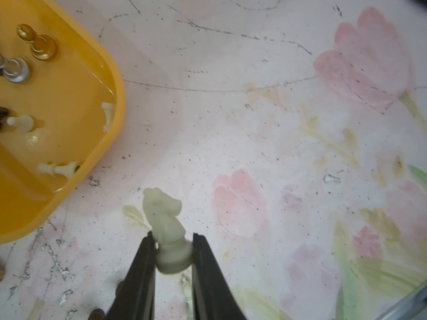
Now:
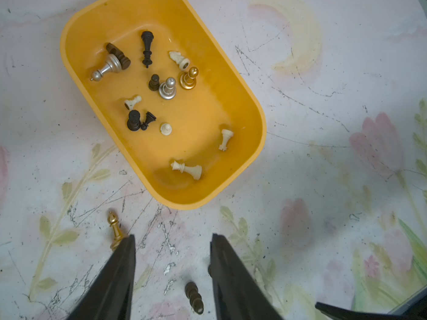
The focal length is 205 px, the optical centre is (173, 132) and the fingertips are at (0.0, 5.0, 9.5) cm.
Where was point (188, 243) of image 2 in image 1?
[86, 263]
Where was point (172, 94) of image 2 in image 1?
[21, 74]
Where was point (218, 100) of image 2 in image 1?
[89, 65]
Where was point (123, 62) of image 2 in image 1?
out of view
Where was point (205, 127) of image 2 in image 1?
[85, 105]
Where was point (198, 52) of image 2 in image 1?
[42, 7]
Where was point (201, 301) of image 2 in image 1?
out of view
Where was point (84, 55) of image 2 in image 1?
out of view
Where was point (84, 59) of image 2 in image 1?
out of view
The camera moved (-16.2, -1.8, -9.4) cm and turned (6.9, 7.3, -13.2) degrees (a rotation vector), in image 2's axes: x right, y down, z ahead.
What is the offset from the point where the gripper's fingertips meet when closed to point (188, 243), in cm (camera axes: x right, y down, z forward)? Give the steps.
Match in image 1: (86, 263)
Lens distortion: small
Corrected for the turn = (86, 263) rotated by (-6.9, -7.3, 13.2) degrees = (7, 282)
Parallax in x = 7 - 188 = -181 px
Pixels from centre = 7 - 173 = -166 px
Depth = (focal length * move right - pixels from centre * move ahead) / parallax = (205 * (-16.2) - (-166) * (-9.4)) / (-181) = (-3321 - 1560.4) / (-181) = -4881.4 / (-181) = 27.0 cm
Right of the camera ≈ 2.0 cm
Down from the camera ≈ 13.7 cm
From the fingertips = (right, down, depth) - fingertips = (2.0, 13.7, 27.0) - (0.0, 5.0, 9.5) = (2.0, 8.7, 17.5) cm
Between the fingers? no
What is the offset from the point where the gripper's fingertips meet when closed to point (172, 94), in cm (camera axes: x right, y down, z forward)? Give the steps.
Match in image 1: (21, 74)
Lens distortion: small
Corrected for the turn = (21, 74) rotated by (-6.9, -7.3, 13.2) degrees = (0, 57)
Parallax in x = 0 - 172 = -172 px
Pixels from centre = 0 - 173 = -173 px
Depth = (focal length * move right - pixels from centre * move ahead) / parallax = (205 * (-16.2) - (-173) * (-9.4)) / (-172) = (-3321 - 1626.2) / (-172) = -4947.2 / (-172) = 28.8 cm
Right of the camera ≈ -0.1 cm
Down from the camera ≈ -5.0 cm
From the fingertips = (right, down, depth) - fingertips = (-0.1, -5.0, 28.8) - (0.0, 5.0, 9.5) = (-0.1, -10.0, 19.3) cm
Between the fingers? no
